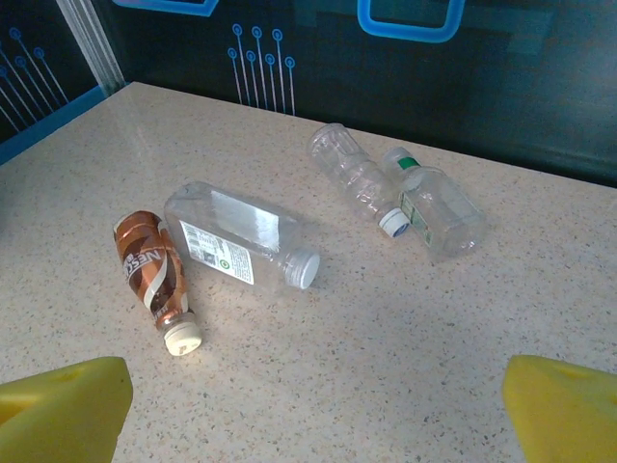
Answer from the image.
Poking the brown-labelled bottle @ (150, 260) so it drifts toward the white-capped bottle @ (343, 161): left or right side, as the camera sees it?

left

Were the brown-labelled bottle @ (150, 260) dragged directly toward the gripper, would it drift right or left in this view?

right

